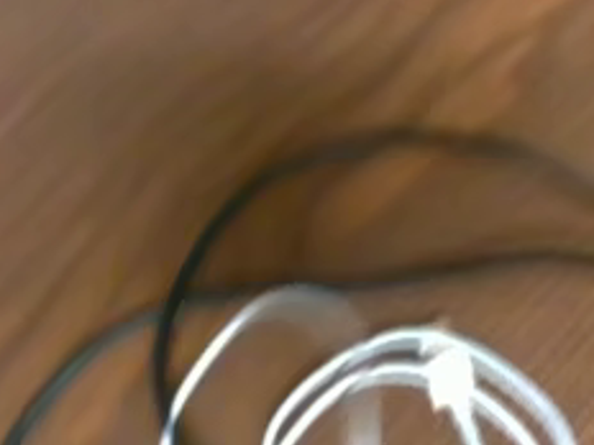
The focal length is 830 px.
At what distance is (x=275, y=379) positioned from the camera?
281 mm

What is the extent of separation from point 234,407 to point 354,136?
107 mm

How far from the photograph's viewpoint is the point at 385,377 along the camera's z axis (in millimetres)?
277

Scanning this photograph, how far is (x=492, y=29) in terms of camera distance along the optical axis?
32.2 centimetres

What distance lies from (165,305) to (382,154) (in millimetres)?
94

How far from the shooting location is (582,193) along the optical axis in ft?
0.962

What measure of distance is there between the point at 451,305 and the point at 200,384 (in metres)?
0.089

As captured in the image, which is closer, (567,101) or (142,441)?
(142,441)

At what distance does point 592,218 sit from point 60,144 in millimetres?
196

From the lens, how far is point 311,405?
10.84 inches

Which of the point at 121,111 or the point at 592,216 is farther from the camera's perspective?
the point at 121,111

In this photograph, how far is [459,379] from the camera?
27.3 cm

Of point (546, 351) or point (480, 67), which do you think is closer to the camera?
point (546, 351)

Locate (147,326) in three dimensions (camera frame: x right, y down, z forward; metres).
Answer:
(-0.050, 0.036, 0.293)

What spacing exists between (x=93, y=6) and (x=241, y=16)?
0.057 metres

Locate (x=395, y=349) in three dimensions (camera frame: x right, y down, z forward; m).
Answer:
(0.034, 0.043, 0.280)

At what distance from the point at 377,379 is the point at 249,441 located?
47 millimetres

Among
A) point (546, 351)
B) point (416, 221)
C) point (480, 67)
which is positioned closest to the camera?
point (546, 351)

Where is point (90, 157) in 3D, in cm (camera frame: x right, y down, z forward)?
(-7.3, -2.3, 31.9)

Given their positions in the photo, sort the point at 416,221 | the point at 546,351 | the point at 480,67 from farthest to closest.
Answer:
the point at 480,67, the point at 416,221, the point at 546,351

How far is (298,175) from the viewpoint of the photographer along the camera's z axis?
0.308 meters

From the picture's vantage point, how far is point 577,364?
0.270m

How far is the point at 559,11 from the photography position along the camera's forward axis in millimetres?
322
